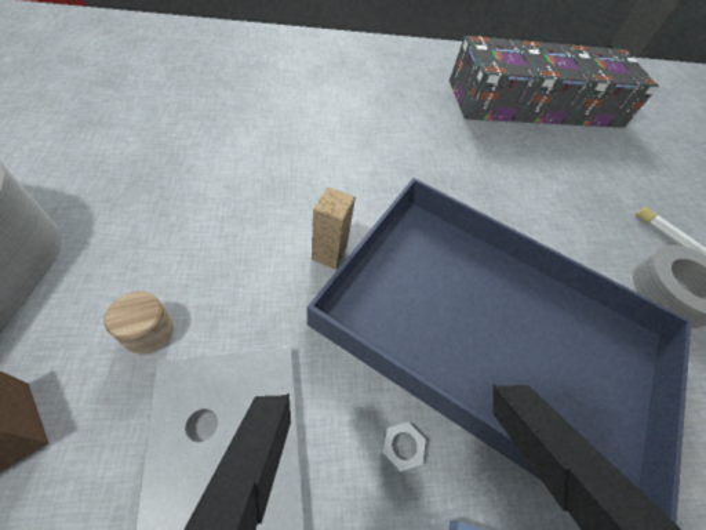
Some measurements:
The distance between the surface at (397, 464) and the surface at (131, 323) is 0.145 metres.
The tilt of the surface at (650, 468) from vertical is 0 degrees.
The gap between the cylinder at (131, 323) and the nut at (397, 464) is 0.124 metres.
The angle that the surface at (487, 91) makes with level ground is 90 degrees.
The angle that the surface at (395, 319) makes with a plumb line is 90 degrees.
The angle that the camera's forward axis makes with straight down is 34 degrees.
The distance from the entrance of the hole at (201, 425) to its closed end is 0.008 metres.
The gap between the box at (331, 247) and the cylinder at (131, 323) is 0.088 metres.
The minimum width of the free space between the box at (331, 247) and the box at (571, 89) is 0.194 metres.
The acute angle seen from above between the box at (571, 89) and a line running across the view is 5 degrees.
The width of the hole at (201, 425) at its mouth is 0.015 metres.
